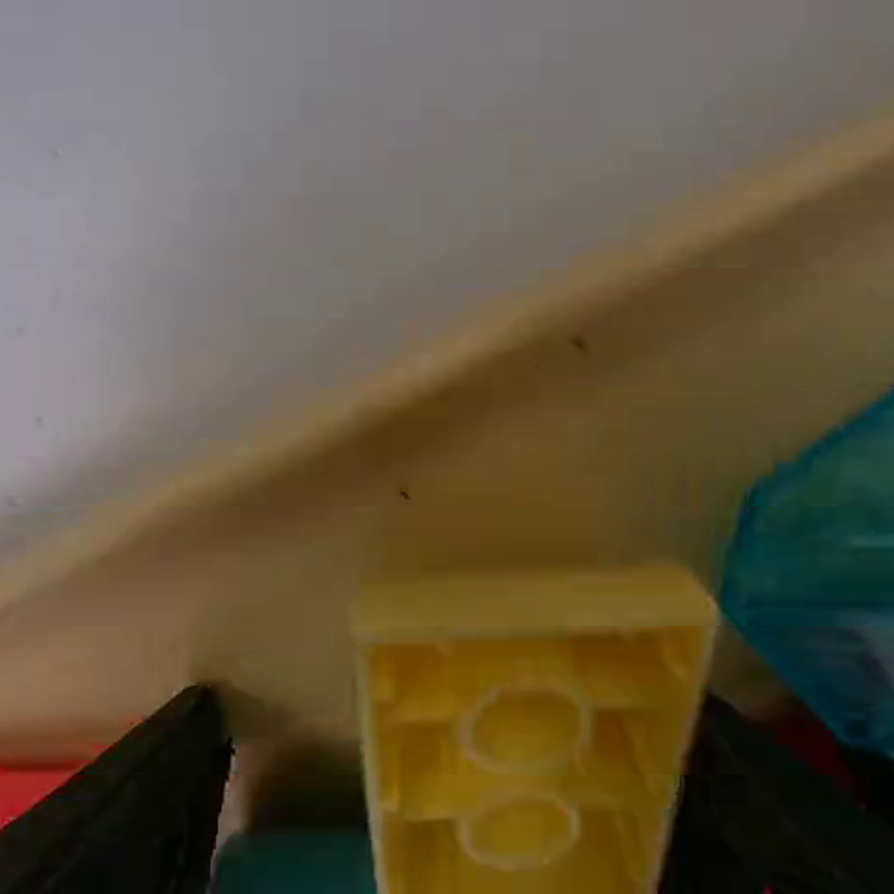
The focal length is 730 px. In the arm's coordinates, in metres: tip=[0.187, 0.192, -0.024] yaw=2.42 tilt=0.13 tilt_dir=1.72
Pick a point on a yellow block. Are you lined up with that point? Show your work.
Yellow block: pixel (522, 745)
Where the gripper would land: (438, 717)
Offset right in the picture ≈ 0.007 m
Offset up in the picture ≈ 0.016 m, after correcting for the viewing angle (in raw pixels, the point is below the landing spot)
Picture right, in the arm's axes = (cos(yaw), sin(yaw)) = (cos(2.42), sin(2.42)) = (-0.751, 0.661)
Picture up, in the arm's axes = (-sin(yaw), cos(yaw)) = (-0.661, -0.751)
Move = offset right · picture right + offset up · picture up = 0.007 · (-0.751, 0.661) + 0.016 · (-0.661, -0.751) = (-0.016, -0.007) m
Goal = tip + move = (0.187, 0.192) + (-0.016, -0.007) = (0.171, 0.185) m
Length of the move = √((-0.016)² + (-0.007)²) = 0.017 m
Lined up (within 0.02 m)? 0.017 < 0.02, so yes
